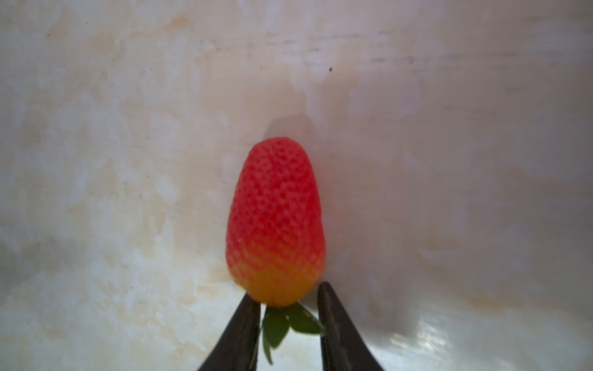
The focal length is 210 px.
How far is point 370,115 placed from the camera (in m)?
0.09

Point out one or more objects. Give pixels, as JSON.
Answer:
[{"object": "red strawberry", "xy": [275, 218]}]

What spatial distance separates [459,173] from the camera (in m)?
0.08

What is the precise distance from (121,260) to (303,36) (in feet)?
0.56

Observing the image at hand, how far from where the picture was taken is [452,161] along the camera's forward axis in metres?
0.08

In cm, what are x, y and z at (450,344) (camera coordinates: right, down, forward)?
(6.4, 6.2, 8.3)

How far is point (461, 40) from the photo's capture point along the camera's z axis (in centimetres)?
7.6

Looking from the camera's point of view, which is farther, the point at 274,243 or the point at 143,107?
the point at 143,107

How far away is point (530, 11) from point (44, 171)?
0.29 meters

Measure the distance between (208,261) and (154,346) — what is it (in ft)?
0.25

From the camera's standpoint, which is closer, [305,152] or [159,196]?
[305,152]

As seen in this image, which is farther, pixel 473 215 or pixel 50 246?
pixel 50 246

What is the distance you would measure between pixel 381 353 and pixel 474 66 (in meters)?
0.11

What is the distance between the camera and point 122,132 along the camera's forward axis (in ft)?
0.43

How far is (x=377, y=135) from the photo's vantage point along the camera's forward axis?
86 millimetres

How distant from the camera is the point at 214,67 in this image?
4.26 inches

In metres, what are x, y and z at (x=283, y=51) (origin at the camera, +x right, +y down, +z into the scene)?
(-0.002, -0.055, 0.096)

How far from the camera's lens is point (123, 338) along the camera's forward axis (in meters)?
0.15
